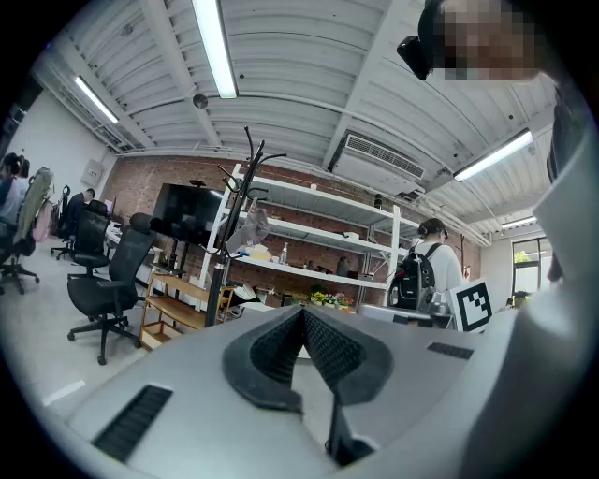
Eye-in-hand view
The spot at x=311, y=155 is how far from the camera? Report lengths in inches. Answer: 88.2 inches
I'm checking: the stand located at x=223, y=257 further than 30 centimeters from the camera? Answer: Yes
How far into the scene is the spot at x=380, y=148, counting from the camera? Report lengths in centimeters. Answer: 149.6 centimeters
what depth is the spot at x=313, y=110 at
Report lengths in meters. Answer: 1.422 meters
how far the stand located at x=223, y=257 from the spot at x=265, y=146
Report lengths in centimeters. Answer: 231.4 centimeters
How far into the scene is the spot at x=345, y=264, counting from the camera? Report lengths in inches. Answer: 58.1 inches
